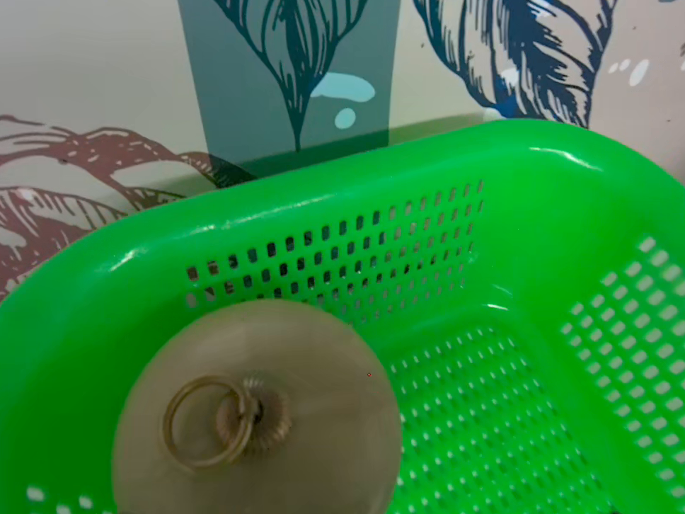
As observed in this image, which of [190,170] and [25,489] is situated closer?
[25,489]

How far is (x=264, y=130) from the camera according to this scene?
0.211 meters

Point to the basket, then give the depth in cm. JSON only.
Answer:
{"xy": [654, 201], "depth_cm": 19.0}

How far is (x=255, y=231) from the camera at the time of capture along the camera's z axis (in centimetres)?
17.3

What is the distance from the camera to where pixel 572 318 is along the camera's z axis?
23.3cm

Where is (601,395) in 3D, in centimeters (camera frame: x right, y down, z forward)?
(12.7, 6.3, 22.5)

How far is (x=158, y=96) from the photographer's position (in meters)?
0.186

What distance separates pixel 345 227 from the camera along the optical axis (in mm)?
190

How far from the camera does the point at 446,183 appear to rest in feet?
0.641

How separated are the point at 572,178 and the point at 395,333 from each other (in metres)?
0.108

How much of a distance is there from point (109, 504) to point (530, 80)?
0.252 metres

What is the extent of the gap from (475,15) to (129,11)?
0.137 metres

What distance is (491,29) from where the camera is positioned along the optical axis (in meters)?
0.213

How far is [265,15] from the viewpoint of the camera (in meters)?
0.177

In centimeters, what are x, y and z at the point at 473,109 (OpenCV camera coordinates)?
(6.8, -7.1, 24.4)

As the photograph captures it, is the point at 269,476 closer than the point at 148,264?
Yes

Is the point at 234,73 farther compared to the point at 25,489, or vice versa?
the point at 234,73

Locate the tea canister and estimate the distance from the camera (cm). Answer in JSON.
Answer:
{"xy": [255, 450], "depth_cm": 12.6}
